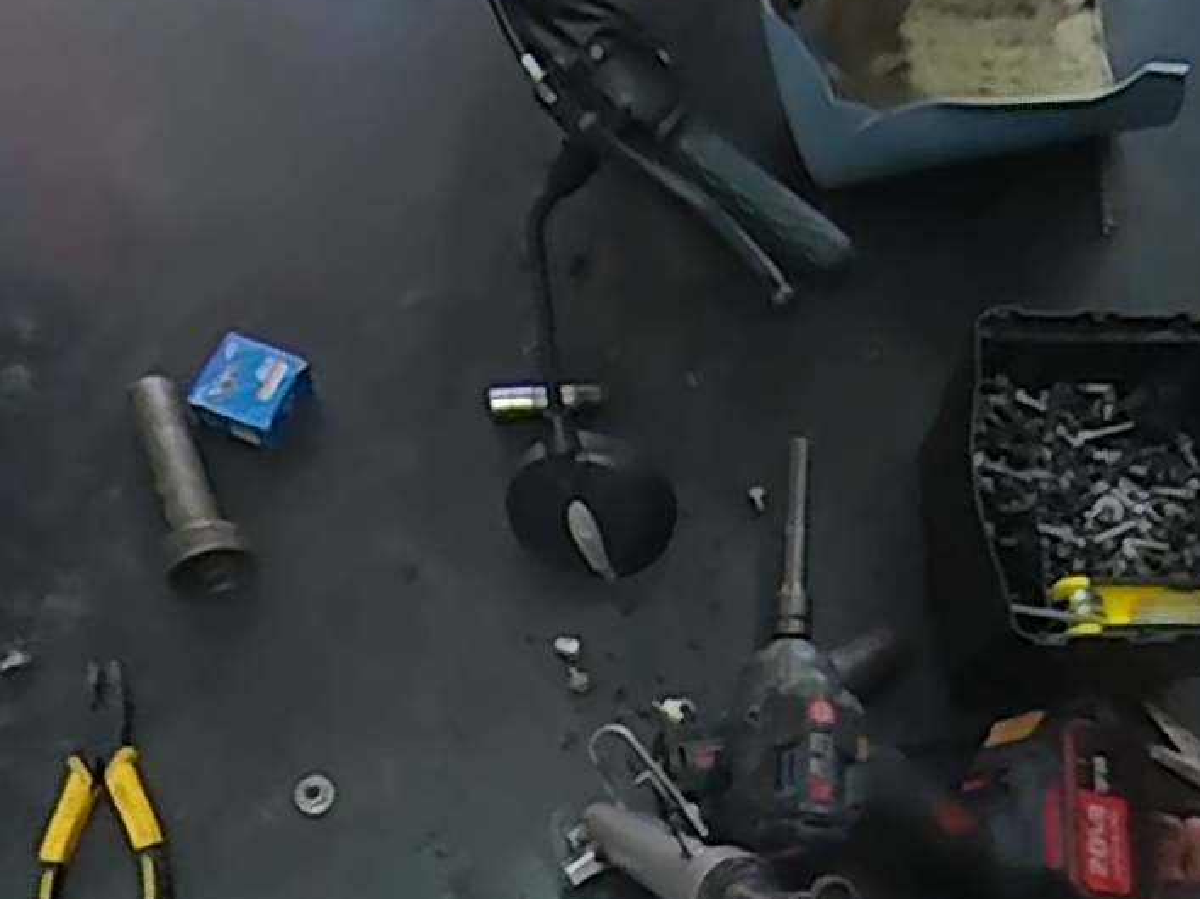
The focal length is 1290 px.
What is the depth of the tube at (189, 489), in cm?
85.0
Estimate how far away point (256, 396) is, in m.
0.870
